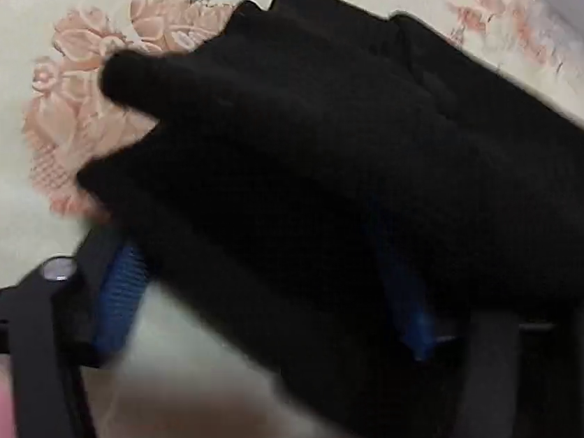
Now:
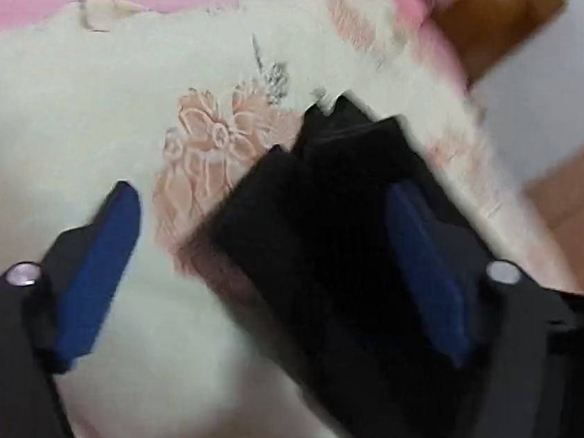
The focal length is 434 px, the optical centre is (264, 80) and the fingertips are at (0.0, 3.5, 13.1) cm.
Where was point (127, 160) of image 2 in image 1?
out of view
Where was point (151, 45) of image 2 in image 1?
out of view
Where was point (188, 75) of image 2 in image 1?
out of view
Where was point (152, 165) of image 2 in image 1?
[19, 101]
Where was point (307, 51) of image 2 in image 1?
out of view
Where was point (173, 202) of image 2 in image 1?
[50, 134]
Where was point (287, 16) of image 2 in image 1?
out of view
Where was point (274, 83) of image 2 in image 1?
out of view
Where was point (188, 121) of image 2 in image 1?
[64, 44]
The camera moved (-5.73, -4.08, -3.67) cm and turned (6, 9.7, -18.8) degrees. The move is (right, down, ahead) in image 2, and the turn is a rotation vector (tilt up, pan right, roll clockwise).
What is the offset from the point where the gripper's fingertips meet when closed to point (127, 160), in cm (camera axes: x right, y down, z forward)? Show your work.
Match in image 1: out of view, so can't triangulate
Estimated depth ≈ 13.7 cm
Right of the camera ≈ -4.6 cm
Down from the camera ≈ 2.7 cm
Offset = (right, down, depth) - fingertips = (-4.6, 2.7, 13.7) - (0.0, 3.5, 13.1) = (-4.6, -0.8, 0.6) cm
Is that point where the fingertips would close? maybe
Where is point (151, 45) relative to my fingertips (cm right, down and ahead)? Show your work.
Match in image 1: out of view, so can't triangulate
Estimated depth ≈ 18.2 cm
Right of the camera ≈ -4.9 cm
Down from the camera ≈ -1.5 cm
Offset = (right, down, depth) - fingertips = (-4.9, -1.5, 18.2) - (0.0, 3.5, 13.1) = (-4.9, -5.0, 5.1) cm
Is that point where the fingertips would close? no
